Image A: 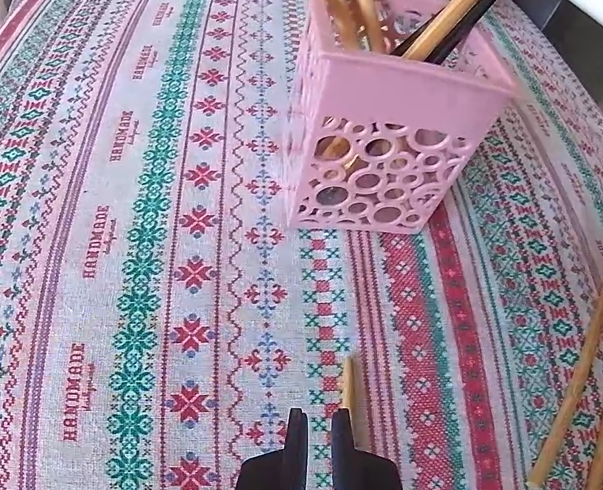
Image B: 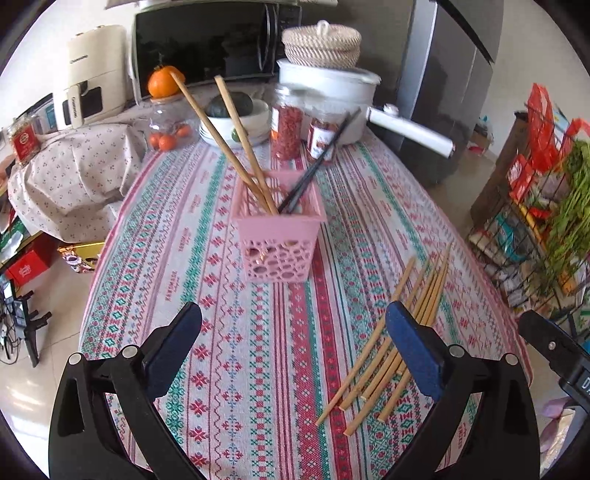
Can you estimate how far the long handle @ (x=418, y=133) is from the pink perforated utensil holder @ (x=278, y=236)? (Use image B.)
roughly 41.4 cm

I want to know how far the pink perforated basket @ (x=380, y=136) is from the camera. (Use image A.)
roughly 15.8 cm

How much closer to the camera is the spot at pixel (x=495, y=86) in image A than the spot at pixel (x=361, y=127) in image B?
32.7 cm

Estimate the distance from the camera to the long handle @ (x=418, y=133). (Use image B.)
roughly 39.8 cm

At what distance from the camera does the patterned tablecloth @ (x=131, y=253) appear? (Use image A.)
roughly 18.6 cm

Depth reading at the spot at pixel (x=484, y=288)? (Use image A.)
roughly 20.8 cm

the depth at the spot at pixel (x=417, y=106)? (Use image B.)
roughly 48.2 cm

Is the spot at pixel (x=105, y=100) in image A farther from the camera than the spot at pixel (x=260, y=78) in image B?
no

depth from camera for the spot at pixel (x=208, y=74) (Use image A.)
roughly 26.1 cm

